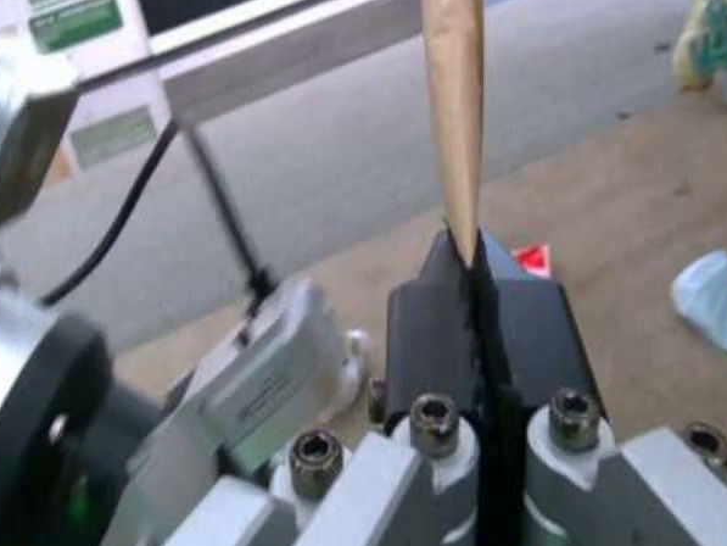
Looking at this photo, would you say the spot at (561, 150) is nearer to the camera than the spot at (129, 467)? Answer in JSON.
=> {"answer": false}
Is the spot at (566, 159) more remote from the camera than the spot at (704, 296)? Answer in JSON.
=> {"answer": true}
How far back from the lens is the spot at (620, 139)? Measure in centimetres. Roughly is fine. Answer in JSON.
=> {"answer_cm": 137}
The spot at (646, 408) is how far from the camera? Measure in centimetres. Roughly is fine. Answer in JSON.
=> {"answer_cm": 71}
